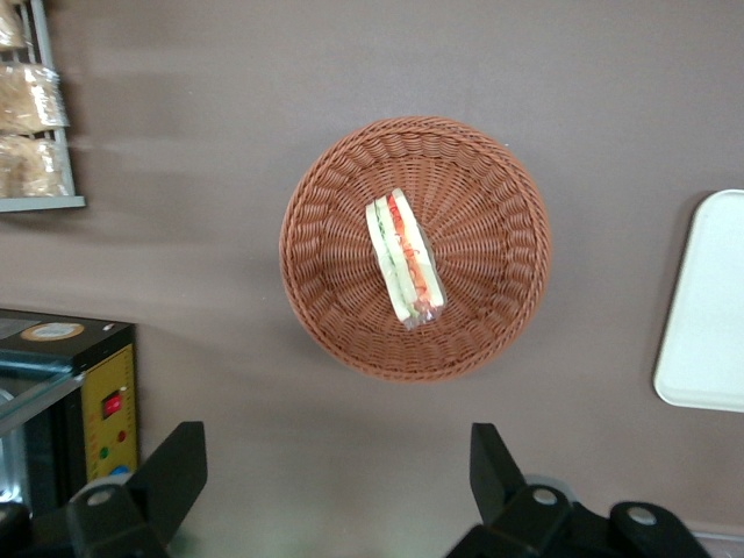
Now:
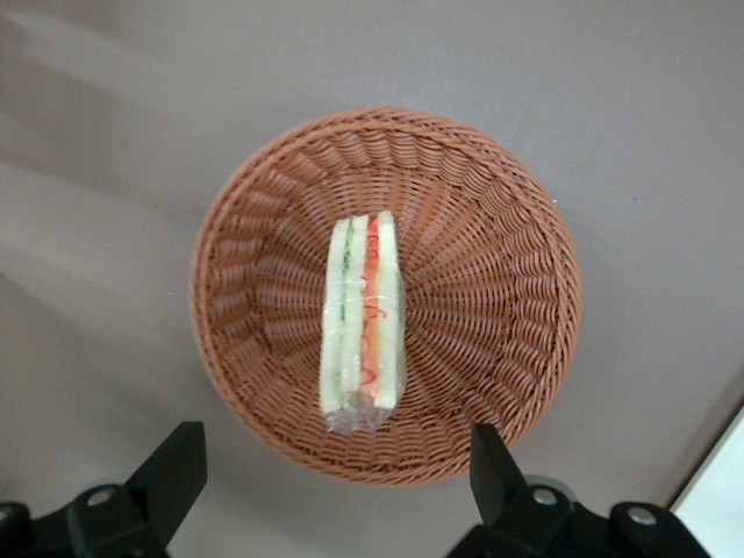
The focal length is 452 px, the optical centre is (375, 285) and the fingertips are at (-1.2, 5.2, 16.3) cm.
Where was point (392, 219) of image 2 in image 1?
[402, 192]
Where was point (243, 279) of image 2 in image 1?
[314, 268]
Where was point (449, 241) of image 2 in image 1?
[444, 195]
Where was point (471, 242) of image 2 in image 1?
[459, 191]
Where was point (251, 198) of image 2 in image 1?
[306, 210]
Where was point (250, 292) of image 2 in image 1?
[321, 276]
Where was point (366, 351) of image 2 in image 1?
[414, 276]
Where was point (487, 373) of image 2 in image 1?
[501, 278]
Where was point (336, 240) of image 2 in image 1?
[370, 218]
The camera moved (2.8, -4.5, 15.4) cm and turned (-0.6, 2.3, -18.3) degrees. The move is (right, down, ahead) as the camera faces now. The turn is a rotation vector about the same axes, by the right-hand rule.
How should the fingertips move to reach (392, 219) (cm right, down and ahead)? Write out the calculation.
In image 1: (402, 192)
Lens distortion: small
Corrected for the turn = (402, 192) rotated by (0.6, -2.3, 18.3) degrees = (413, 198)
Disparity in x = 413 - 392 = 21 px
Pixels from centre = 413 - 375 = 38 px
Depth = (focal length * move right - pixels from centre * move ahead) / disparity = (452 * 2.8 - 38 * 15.4) / 21 = (1265.6 - 585.2) / 21 = 680.4 / 21 = 32.4 cm
Right of the camera = (x - centre x) * depth / focal length = (392 - 375) * 32.4 / 452 = 1.2 cm
Down from the camera = (y - centre y) * depth / focal length = (219 - 285) * 32.4 / 452 = -4.7 cm
From the fingertips = (right, down, depth) - fingertips = (1.2, -4.7, 32.4) - (-1.2, 5.2, 16.3) = (2.4, -9.9, 16.1) cm
Between the fingers? no
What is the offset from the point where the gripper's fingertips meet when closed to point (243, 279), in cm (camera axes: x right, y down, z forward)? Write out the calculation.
In image 1: (314, 268)
Lens distortion: small
Corrected for the turn = (314, 268) rotated by (0.6, -2.3, 18.3) degrees = (305, 242)
Disparity in x = 305 - 243 = 62 px
Pixels from centre = 305 - 375 = -70 px
Depth = (focal length * move right - pixels from centre * move ahead) / disparity = (452 * 2.8 - (-70) * 15.4) / 62 = (1265.6 - (-1078)) / 62 = 2343.6 / 62 = 37.8 cm
Right of the camera = (x - centre x) * depth / focal length = (243 - 375) * 37.8 / 452 = -11.0 cm
Down from the camera = (y - centre y) * depth / focal length = (279 - 285) * 37.8 / 452 = -0.5 cm
From the fingertips = (right, down, depth) - fingertips = (-11.0, -0.5, 37.8) - (-1.2, 5.2, 16.3) = (-9.8, -5.7, 21.5) cm
Between the fingers? no
